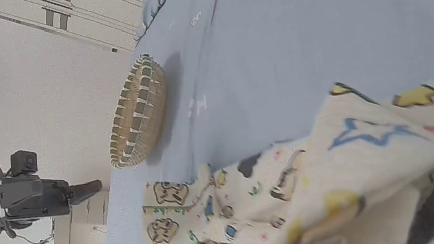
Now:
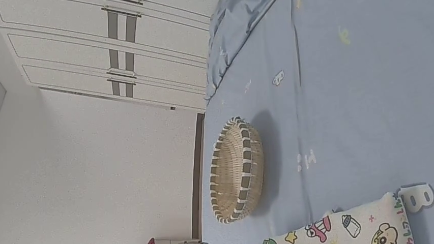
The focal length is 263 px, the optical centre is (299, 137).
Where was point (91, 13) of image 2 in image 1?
out of view
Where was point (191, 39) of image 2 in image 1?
out of view
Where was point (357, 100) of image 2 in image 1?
[254, 43]
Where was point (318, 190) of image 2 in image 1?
[202, 139]
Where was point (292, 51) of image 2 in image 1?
out of view
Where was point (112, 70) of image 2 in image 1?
out of view
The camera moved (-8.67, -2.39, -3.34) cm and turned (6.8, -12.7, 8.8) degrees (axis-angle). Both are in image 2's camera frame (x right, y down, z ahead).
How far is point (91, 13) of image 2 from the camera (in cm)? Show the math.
In image 1: out of view, so can't triangulate
Depth ≈ 122.7 cm
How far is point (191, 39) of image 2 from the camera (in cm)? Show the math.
In image 1: out of view, so can't triangulate
Depth ≈ 158.9 cm
